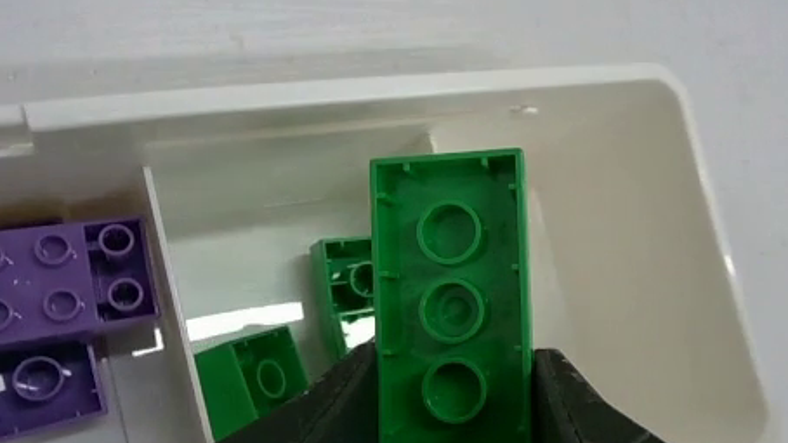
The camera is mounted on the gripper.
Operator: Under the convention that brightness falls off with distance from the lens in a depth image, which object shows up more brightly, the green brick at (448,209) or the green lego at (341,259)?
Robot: the green brick
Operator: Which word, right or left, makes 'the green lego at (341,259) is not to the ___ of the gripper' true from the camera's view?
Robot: right
